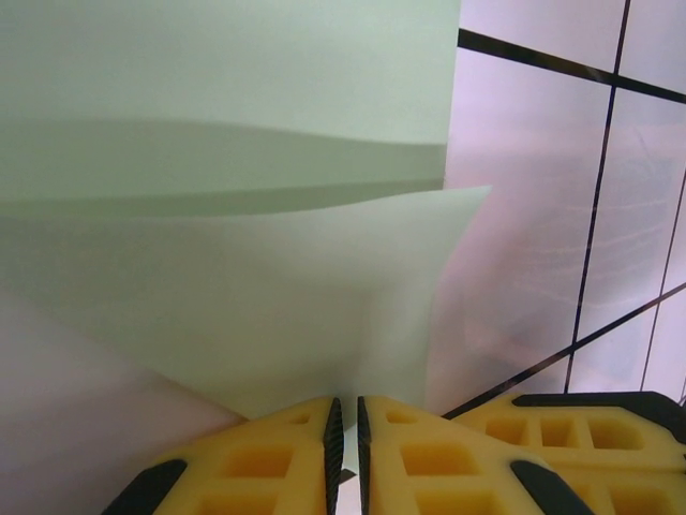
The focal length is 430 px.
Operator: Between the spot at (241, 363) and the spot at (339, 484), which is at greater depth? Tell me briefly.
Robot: It would be the spot at (339, 484).
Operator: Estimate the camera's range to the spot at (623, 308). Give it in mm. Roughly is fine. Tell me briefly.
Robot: Close to 196 mm.
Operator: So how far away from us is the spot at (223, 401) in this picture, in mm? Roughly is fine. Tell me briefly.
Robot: About 77 mm.
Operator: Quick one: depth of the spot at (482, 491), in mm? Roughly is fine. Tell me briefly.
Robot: Estimated at 56 mm.
